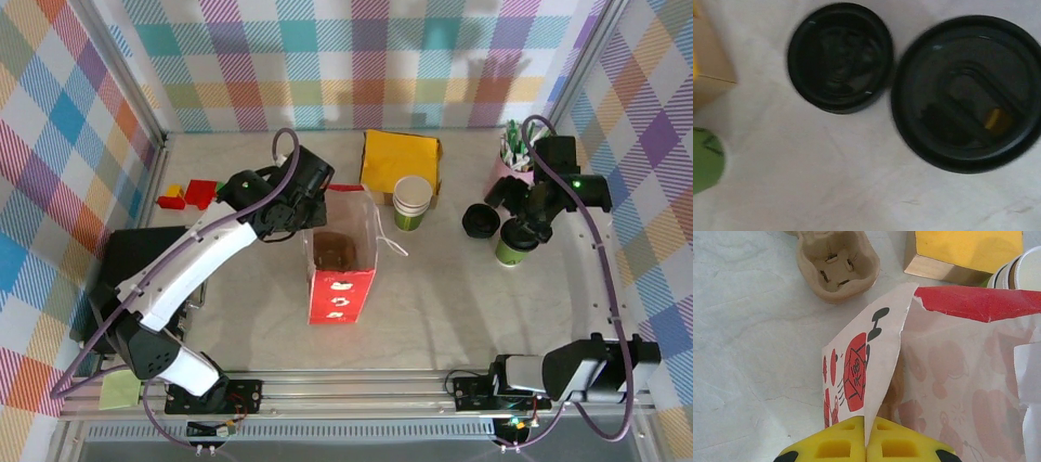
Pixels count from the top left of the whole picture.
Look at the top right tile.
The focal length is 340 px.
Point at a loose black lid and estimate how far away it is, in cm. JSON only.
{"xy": [840, 57], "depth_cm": 29.3}
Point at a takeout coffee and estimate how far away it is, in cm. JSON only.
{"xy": [972, 93], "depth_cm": 18.1}
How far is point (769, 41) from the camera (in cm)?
34.3
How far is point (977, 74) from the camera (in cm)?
17.9
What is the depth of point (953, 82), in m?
0.184
